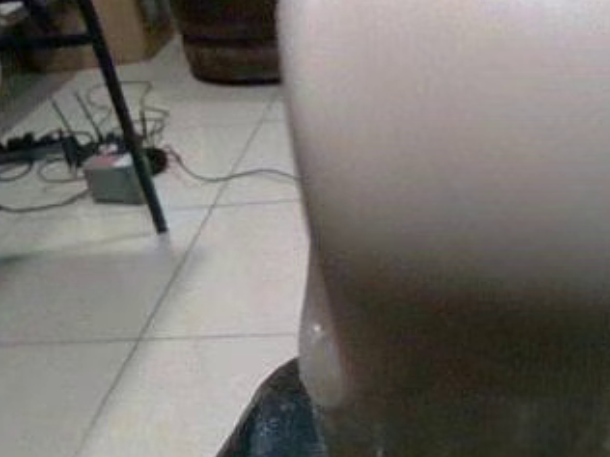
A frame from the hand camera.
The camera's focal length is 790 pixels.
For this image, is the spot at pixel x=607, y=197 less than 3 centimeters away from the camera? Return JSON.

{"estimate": false}

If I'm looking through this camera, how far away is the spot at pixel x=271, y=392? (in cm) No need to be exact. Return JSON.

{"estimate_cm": 7}

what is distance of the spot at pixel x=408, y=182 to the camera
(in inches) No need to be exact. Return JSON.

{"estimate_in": 2}

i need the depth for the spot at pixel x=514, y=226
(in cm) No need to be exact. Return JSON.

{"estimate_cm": 5}

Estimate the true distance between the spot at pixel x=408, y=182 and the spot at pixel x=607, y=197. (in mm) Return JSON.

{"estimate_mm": 13}

